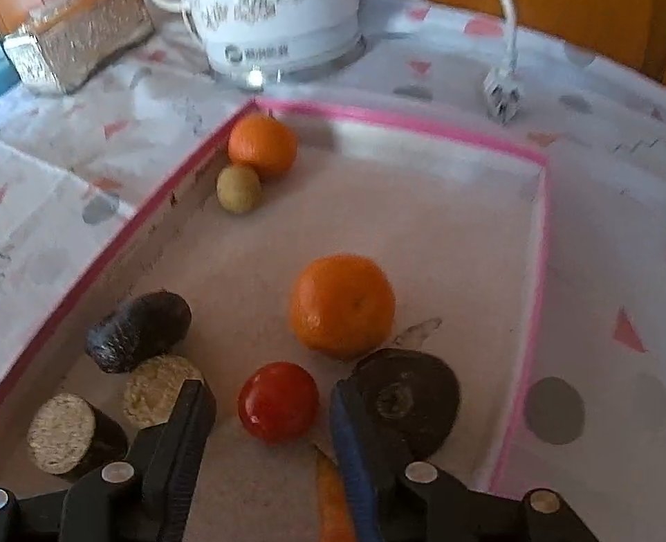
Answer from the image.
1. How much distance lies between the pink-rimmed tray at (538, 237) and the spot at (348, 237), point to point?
About 94 millimetres.
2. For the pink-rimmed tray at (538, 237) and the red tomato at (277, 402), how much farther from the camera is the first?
About 44 millimetres.
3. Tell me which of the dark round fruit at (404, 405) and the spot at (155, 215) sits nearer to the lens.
The dark round fruit at (404, 405).
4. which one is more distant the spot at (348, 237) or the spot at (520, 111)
The spot at (520, 111).
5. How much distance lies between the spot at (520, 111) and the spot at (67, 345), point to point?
About 329 millimetres.
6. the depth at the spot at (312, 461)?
About 146 millimetres.
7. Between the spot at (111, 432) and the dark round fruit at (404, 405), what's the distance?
About 109 millimetres.
